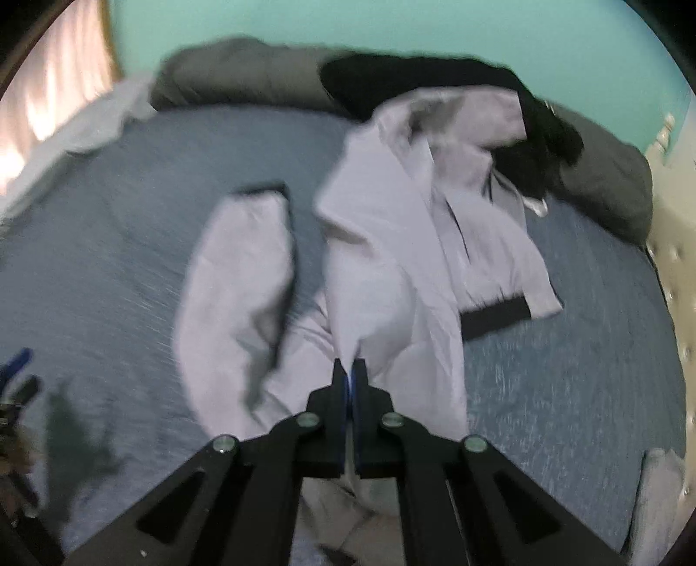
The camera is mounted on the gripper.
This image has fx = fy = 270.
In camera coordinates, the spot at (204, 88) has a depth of 59.0 centimetres.
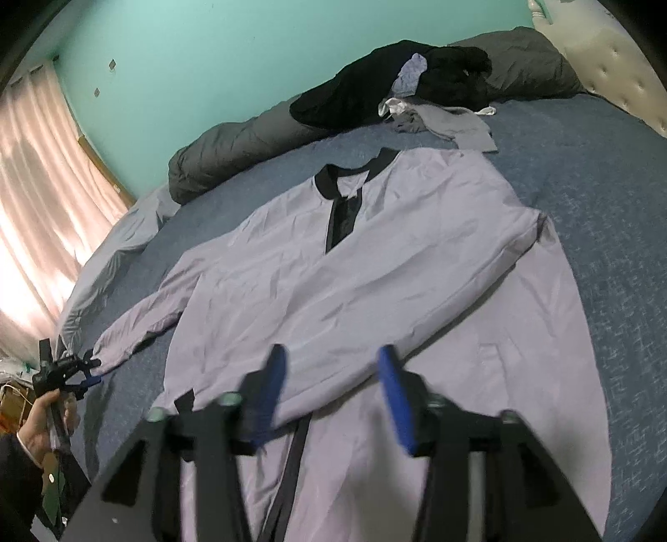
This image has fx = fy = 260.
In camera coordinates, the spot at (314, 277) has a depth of 29.3 centimetres.
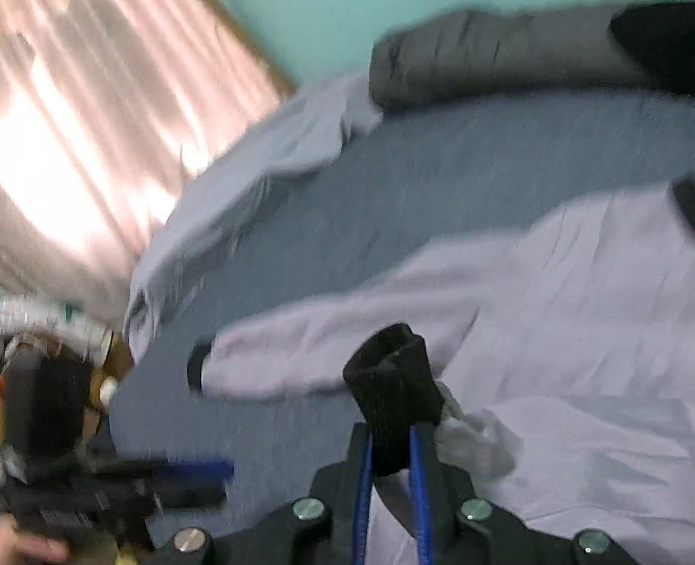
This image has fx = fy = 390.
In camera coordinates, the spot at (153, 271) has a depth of 77.7 centimetres.
